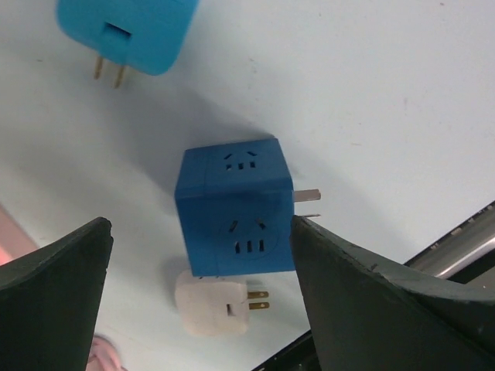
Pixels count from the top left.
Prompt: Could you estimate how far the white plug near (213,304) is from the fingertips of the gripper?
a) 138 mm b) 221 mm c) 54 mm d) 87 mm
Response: a) 138 mm

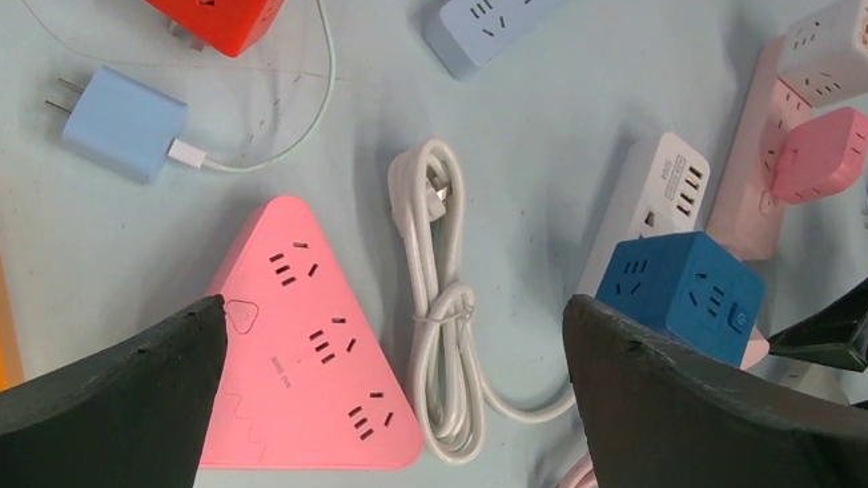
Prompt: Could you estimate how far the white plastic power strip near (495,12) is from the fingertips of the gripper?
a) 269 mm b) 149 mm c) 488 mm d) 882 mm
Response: a) 269 mm

